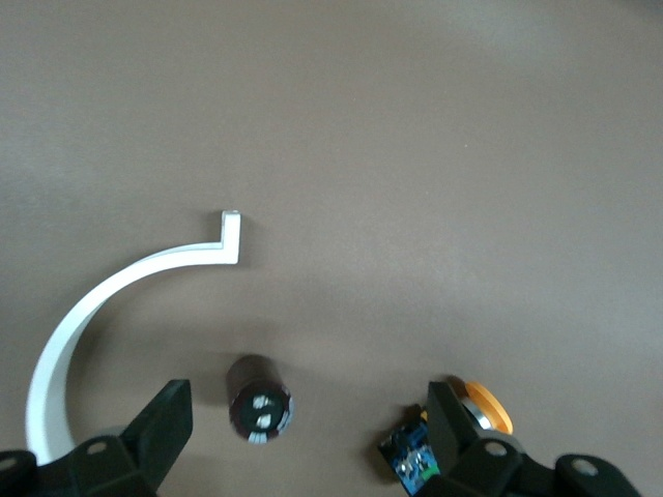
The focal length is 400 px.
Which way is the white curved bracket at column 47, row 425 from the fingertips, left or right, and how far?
left 12.1 centimeters
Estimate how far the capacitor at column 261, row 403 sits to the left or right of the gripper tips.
left 2.4 centimeters
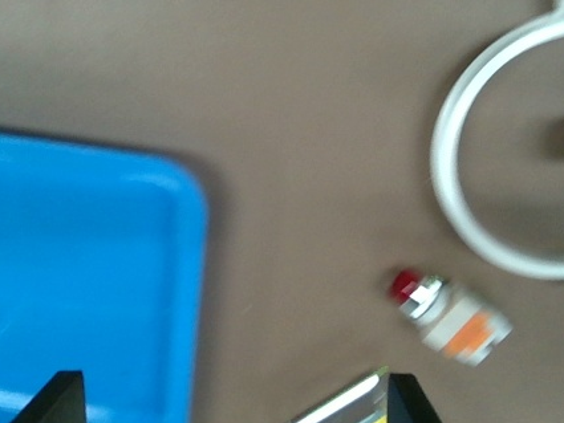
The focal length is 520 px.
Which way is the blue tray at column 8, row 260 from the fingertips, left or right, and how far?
left 18.5 centimeters
